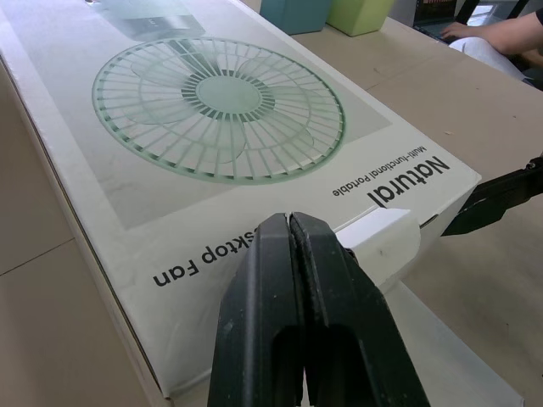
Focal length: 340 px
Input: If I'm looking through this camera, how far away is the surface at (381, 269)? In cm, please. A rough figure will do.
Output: The surface at (381, 269) has a depth from the camera of 11 cm.
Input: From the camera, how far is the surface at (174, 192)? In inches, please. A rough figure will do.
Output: Seen from the camera, the surface at (174, 192) lies at a depth of 5 in.
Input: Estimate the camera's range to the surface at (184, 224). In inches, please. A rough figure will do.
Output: In camera coordinates, the surface at (184, 224) has a depth of 4 in.
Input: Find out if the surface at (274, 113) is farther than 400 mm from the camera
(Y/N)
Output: N
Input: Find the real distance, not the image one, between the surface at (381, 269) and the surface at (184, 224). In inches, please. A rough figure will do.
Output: The surface at (381, 269) and the surface at (184, 224) are 3 in apart.
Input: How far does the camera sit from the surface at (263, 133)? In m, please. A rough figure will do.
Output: From the lens, the surface at (263, 133) is about 0.14 m away.
